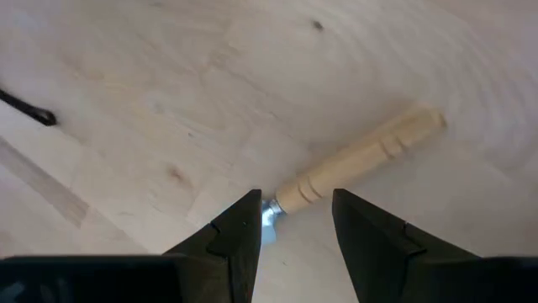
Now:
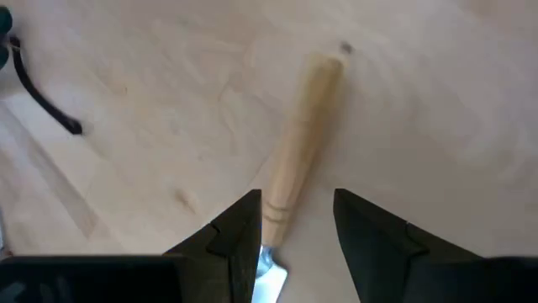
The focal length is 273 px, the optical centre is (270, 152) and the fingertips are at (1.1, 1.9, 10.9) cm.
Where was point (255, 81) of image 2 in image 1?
[238, 60]
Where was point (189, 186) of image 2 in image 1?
[181, 162]
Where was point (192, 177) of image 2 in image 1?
[184, 153]
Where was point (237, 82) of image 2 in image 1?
[219, 62]
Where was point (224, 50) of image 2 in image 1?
[203, 32]
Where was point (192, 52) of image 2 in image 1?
[169, 35]
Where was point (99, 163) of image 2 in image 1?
[81, 151]
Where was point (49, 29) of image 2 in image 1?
out of view
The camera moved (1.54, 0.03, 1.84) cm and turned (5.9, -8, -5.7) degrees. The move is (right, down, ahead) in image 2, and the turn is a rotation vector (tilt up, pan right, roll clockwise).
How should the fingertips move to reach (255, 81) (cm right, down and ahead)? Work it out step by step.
Same point in image 1: (238, 60)
Lens distortion: small
Without the rotation = (238, 60) rotated by (-5.9, 8, 5.7) degrees = (284, 90)
Shift in x = 284 - 255 = 29 px
Pixels from centre = 284 - 270 = 14 px
Depth = (focal length × move right - pixels from centre × move ahead) / shift = (273 × 1.54 - 14 × 1.84) / 29 = (420.42 - 25.76) / 29 = 394.66 / 29 = 13.6 cm
Right of the camera = (x - centre x) × depth / focal length = (255 - 270) × 13.6 / 273 = -0.7 cm
Down from the camera = (y - centre y) × depth / focal length = (81 - 152) × 13.6 / 273 = -3.5 cm
Offset = (right, down, depth) - fingertips = (-0.7, -3.5, 13.6) - (1.1, 1.9, 10.9) = (-1.8, -5.4, 2.7) cm
Between the fingers? no
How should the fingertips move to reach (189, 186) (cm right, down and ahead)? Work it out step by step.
Same point in image 1: (181, 162)
Lens distortion: small
Without the rotation = (181, 162) rotated by (-5.9, 8, 5.7) degrees = (219, 183)
Shift in x = 219 - 189 = 30 px
Pixels from centre = 219 - 270 = -51 px
Depth = (focal length × move right - pixels from centre × move ahead) / shift = (273 × 1.54 - (-51) × 1.84) / 30 = (420.42 - (-93.84)) / 30 = 514.26 / 30 = 17.1 cm
Right of the camera = (x - centre x) × depth / focal length = (189 - 270) × 17.1 / 273 = -5.1 cm
Down from the camera = (y - centre y) × depth / focal length = (186 - 152) × 17.1 / 273 = 2.1 cm
Offset = (right, down, depth) - fingertips = (-5.1, 2.1, 17.1) - (1.1, 1.9, 10.9) = (-6.2, 0.2, 6.2) cm
Between the fingers? no
